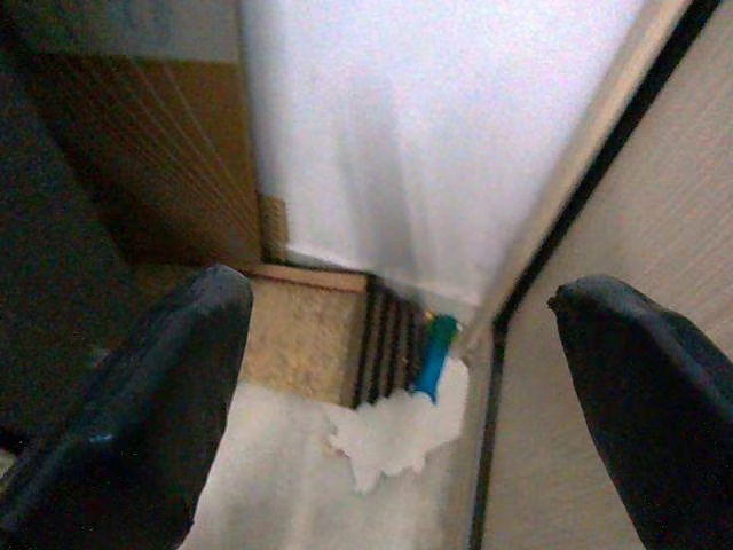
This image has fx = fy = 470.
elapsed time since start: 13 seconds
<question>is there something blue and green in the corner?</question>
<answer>yes, there is</answer>
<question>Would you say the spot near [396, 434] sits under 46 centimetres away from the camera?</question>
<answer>no</answer>
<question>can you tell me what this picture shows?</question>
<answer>two dark gripper fingers point down at a corner by a pale wall, with a jagged white patch, a blue and green object, a dark ridged strip and brown panels nearby.</answer>
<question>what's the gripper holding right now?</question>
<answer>nothing, it's empty</answer>
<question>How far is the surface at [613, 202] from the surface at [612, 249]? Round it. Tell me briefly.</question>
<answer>6 centimetres or so.</answer>
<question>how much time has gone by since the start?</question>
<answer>13 seconds</answer>
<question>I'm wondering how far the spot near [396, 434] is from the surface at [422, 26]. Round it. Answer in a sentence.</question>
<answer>That's roughly 58 centimetres.</answer>
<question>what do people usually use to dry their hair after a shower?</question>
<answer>a towel or hair dryer</answer>
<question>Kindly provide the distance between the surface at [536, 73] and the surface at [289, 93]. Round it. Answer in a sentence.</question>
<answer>It's about 30 centimetres.</answer>
